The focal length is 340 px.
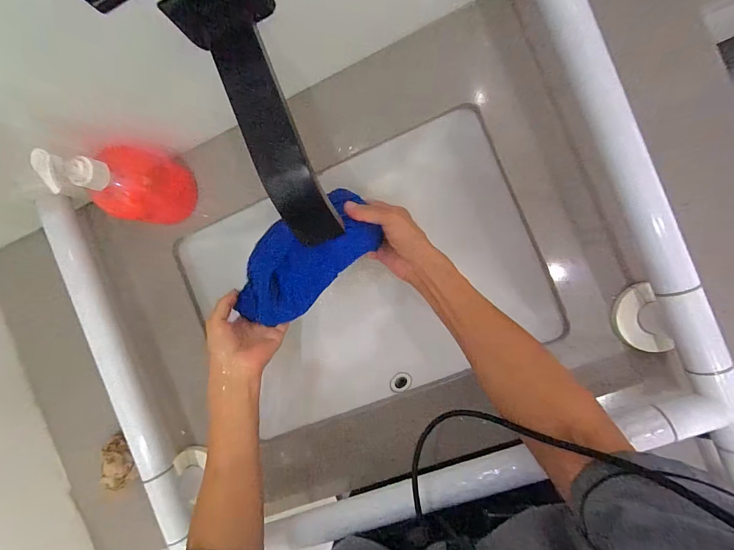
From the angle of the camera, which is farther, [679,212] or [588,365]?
[679,212]

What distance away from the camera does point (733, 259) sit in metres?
0.404

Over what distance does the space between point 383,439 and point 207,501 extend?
8.22 inches

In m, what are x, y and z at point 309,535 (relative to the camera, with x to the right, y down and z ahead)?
(-0.062, 0.282, 0.369)

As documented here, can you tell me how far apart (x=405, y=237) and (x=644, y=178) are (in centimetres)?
22.3

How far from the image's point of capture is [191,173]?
451mm

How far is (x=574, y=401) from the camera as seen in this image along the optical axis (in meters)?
0.275

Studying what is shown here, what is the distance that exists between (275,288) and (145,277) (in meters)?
0.204

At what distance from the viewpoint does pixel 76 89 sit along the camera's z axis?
1.329ft

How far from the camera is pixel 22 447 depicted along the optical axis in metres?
0.475

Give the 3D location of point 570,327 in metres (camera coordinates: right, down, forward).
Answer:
(0.242, 0.063, 0.409)

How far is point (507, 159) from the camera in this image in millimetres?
430

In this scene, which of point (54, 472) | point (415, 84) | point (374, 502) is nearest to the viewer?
point (374, 502)

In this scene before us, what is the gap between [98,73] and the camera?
41.8 centimetres

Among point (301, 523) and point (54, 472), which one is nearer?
point (301, 523)

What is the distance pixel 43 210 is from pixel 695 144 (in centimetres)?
77.2

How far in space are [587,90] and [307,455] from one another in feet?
1.712

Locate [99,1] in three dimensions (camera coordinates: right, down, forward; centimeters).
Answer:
(-18.7, -19.1, 23.8)

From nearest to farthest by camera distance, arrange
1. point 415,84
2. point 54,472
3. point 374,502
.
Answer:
point 374,502 < point 415,84 < point 54,472

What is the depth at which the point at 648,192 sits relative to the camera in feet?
1.024

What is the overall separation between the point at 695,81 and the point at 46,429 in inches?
37.61

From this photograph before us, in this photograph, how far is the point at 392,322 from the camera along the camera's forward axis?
53.8 cm
